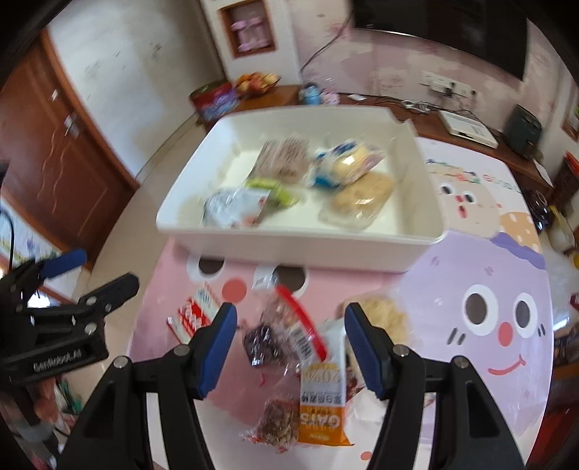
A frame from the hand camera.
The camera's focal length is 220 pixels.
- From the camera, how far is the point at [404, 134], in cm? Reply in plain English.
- It's 26.5 cm away.
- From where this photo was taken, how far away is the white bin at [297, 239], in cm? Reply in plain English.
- Roughly 19.5 cm from the viewpoint.
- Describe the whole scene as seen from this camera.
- A black gripper reaches over a table with a colourful circle-and-dot pattern, where several small packaged items lie loose. Behind them is a white open bin holding more packaged items. In the background there is a brown wooden surface with cables and other objects on it.
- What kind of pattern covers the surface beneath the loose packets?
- It is a pale surface patterned with circles and dots, including dark and pinkish-purple ones.
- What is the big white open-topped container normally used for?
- Holding or storing items
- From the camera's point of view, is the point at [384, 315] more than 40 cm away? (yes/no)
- no
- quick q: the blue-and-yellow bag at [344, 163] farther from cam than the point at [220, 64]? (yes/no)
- no
